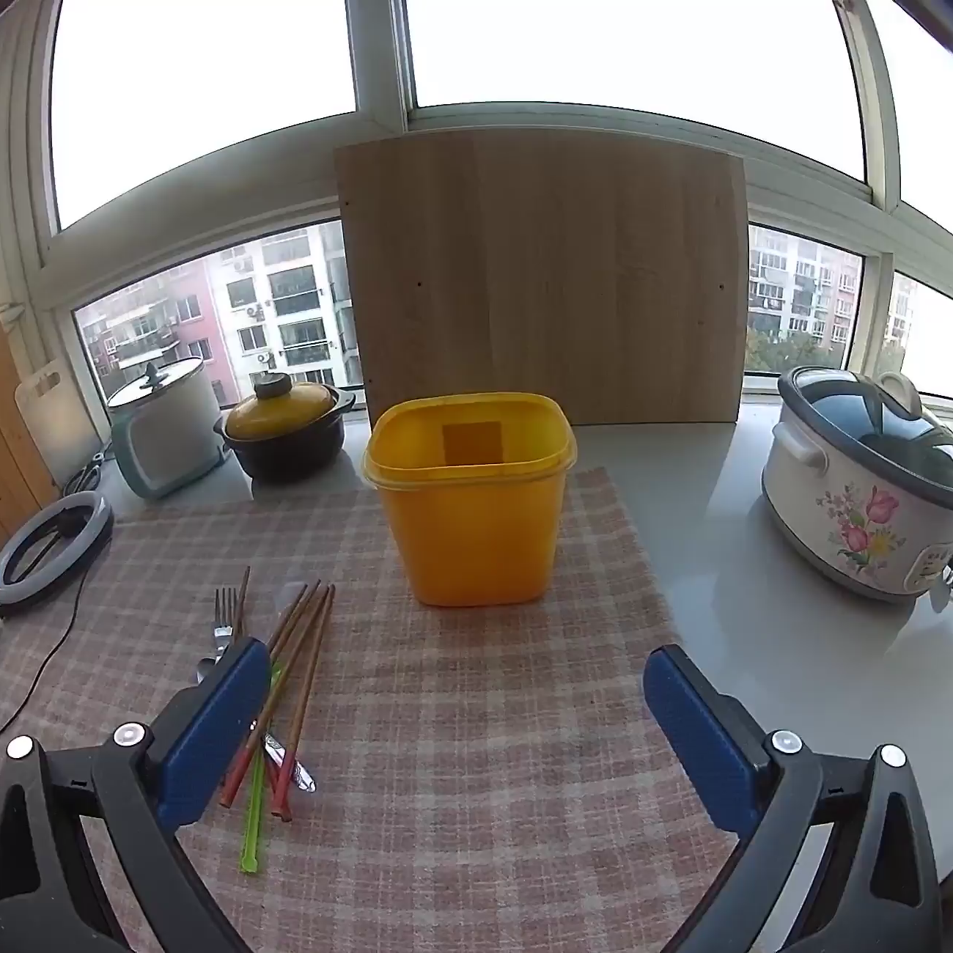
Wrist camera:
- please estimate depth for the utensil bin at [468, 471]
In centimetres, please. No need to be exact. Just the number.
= 27
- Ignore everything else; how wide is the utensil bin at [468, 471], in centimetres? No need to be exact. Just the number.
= 12
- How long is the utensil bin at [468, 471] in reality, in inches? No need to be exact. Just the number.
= 7
